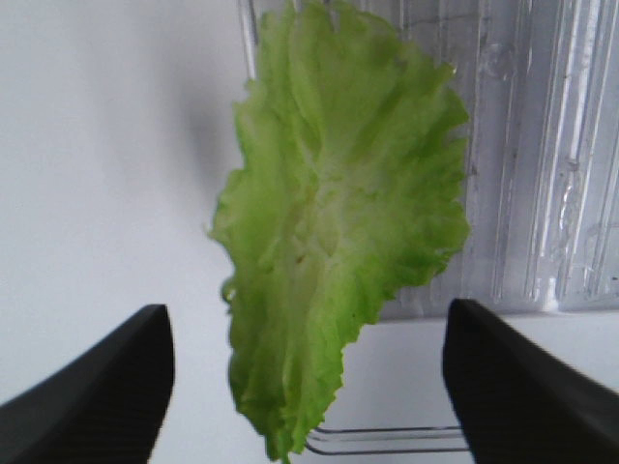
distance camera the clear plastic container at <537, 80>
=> 14.4cm.
